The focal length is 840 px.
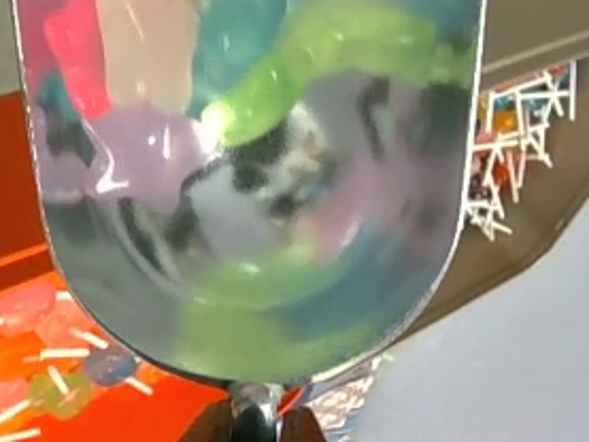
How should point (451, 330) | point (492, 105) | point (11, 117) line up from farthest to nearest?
point (451, 330), point (492, 105), point (11, 117)

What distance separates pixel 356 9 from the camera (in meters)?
0.108

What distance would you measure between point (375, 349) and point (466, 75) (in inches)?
1.61

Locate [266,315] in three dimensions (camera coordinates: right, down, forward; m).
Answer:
(-0.004, 0.014, 0.120)

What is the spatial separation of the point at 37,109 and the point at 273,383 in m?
0.051

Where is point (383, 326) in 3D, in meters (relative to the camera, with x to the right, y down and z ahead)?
(0.013, 0.016, 0.122)

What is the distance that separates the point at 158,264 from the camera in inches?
4.58

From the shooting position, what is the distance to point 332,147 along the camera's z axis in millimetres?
114

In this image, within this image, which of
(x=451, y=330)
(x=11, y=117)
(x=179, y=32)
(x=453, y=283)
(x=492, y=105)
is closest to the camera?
(x=179, y=32)

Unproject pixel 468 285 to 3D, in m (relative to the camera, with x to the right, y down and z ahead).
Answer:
(0.098, 0.037, 0.469)

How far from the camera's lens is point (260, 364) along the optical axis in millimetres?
122

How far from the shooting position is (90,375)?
1.142 ft

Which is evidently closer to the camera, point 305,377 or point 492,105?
point 305,377

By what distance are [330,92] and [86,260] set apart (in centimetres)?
4.1

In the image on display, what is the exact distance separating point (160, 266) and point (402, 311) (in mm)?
35

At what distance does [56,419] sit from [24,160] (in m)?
0.172

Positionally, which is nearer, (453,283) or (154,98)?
(154,98)

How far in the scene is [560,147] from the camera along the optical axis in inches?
18.14

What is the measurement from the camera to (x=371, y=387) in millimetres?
685

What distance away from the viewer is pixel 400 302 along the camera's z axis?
0.120m

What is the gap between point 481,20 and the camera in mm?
109

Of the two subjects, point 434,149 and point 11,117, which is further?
point 11,117
